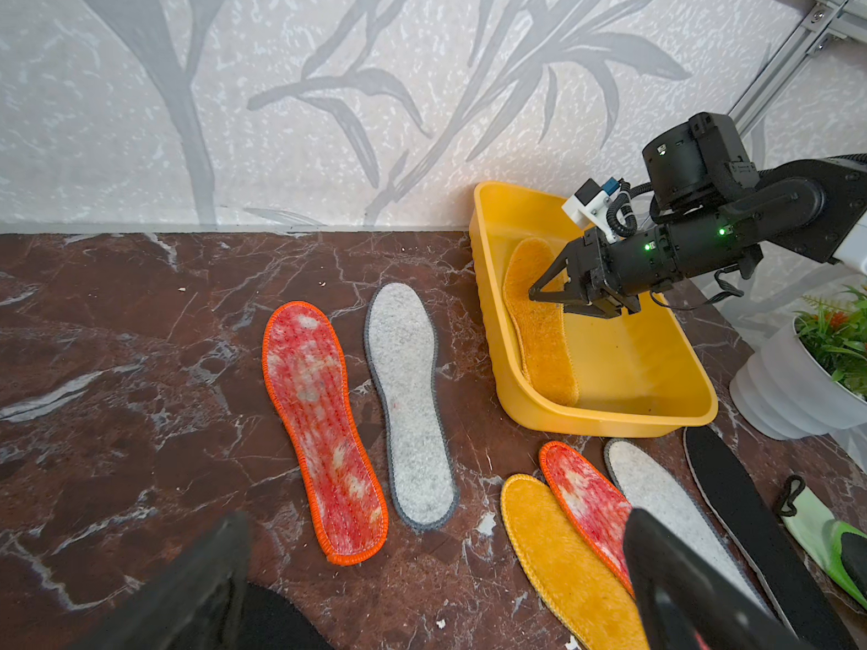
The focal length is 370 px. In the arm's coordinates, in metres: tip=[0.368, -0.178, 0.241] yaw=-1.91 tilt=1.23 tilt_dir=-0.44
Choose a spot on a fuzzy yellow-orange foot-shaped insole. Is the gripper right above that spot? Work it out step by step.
Fuzzy yellow-orange foot-shaped insole: pixel (535, 316)
Going straight down, the gripper lands at: (345, 629)
Offset right in the picture ≈ 0.185 m
Offset up in the picture ≈ 0.296 m
Picture right, in the arm's axes = (cos(yaw), sin(yaw)) = (cos(-1.91), sin(-1.91)) = (-0.333, -0.943)
Picture up, in the arm's axes = (-sin(yaw), cos(yaw)) = (0.943, -0.333)
Move = offset right × picture right + offset up × picture up = 0.185 × (-0.333, -0.943) + 0.296 × (0.943, -0.333) = (0.218, -0.273) m
Target = tip + move = (0.368, -0.178) + (0.218, -0.273) = (0.586, -0.451) m
Length of the move = √(0.218² + (-0.273)²) = 0.349 m
Lined up (within 0.02 m)? 0.349 ≥ 0.02, so no
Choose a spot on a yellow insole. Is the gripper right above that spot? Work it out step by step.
Yellow insole: pixel (575, 582)
Going straight down, the gripper lands at: (345, 629)
Offset right in the picture ≈ 0.183 m
Offset up in the picture ≈ 0.033 m
Picture right, in the arm's axes = (cos(yaw), sin(yaw)) = (cos(-1.91), sin(-1.91)) = (-0.333, -0.943)
Picture up, in the arm's axes = (-sin(yaw), cos(yaw)) = (0.943, -0.333)
Move = offset right × picture right + offset up × picture up = 0.183 × (-0.333, -0.943) + 0.033 × (0.943, -0.333) = (-0.030, -0.184) m
Target = tip + move = (0.368, -0.178) + (-0.030, -0.184) = (0.338, -0.362) m
Length of the move = √((-0.030)² + (-0.184)²) = 0.186 m
Lined up (within 0.02 m)? 0.186 ≥ 0.02, so no
